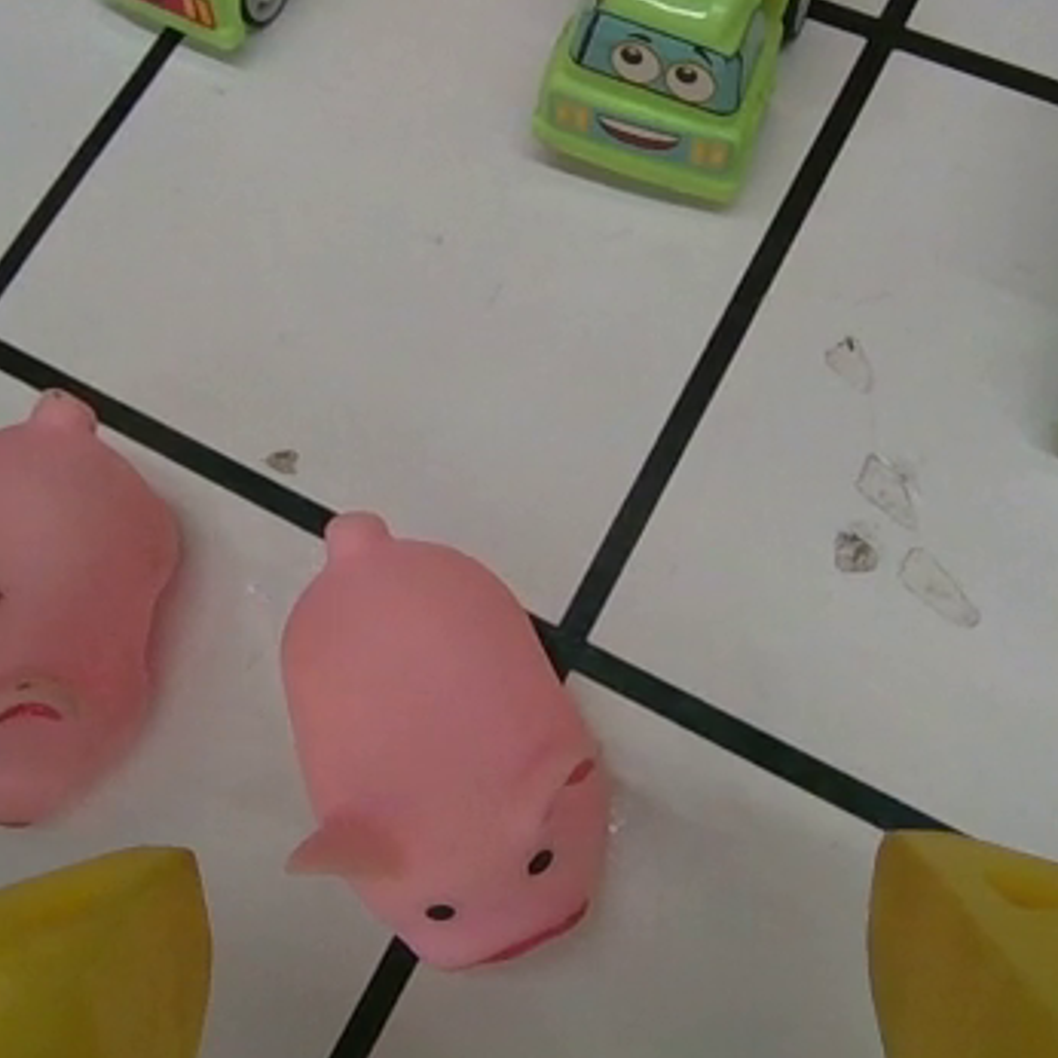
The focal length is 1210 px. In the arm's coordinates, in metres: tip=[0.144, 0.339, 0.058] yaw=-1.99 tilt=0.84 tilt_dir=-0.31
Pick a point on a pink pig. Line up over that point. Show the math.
Pink pig: at (441, 741)
Going straight down, the gripper lands at: (576, 914)
Offset right in the image ≈ -0.013 m
Offset up in the image ≈ 0.016 m
Image right, in the arm's axes = (cos(yaw), sin(yaw)) = (cos(-1.99), sin(-1.99)) = (-0.407, -0.913)
Image up, in the arm's axes = (-sin(yaw), cos(yaw)) = (0.913, -0.407)
Move = offset right * image right + offset up * image up = -0.013 * (-0.407, -0.913) + 0.016 * (0.913, -0.407) = (0.020, 0.005) m
Goal = tip + move = (0.144, 0.339) + (0.020, 0.005) = (0.164, 0.344) m
Distance to move = sqrt(0.020^2 + 0.005^2) = 0.021 m
Lined up to begin with (within 0.02 m)? 0.021 >= 0.02, so no
